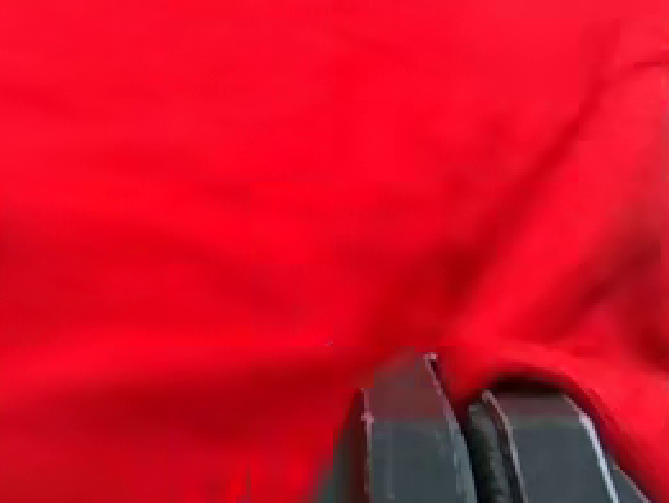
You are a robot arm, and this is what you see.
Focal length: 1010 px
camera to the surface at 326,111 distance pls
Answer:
About 21.7cm
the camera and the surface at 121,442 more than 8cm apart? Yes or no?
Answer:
Yes
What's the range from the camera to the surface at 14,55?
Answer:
About 19.9cm
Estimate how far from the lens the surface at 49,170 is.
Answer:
About 17.9cm
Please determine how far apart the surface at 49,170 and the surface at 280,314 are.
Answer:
About 4.8cm
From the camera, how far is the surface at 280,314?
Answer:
About 17.2cm
